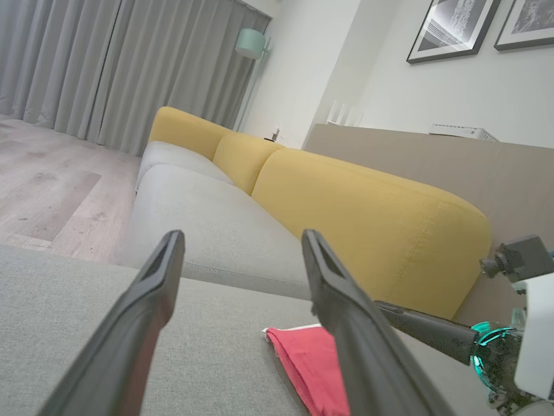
1. At what distance from the camera does the spot at (92, 143) appear?
3.14 m.
2. By what amount is the spot at (466, 84) deeper than the yellow sofa seen at (369, 217)?
0.56 m.
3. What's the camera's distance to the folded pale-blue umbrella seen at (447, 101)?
I don't see any folded pale-blue umbrella in this image.
4. Okay, the spot at (270, 366) versus the spot at (258, 114): which one's closer to the camera?
The spot at (270, 366).
